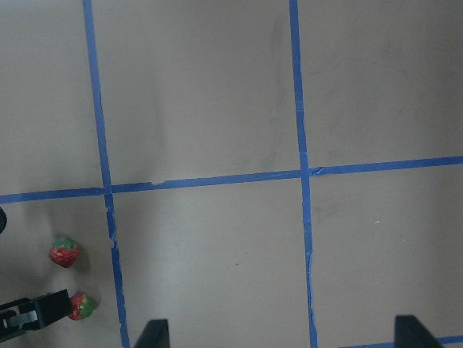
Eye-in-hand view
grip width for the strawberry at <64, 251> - 3 centimeters.
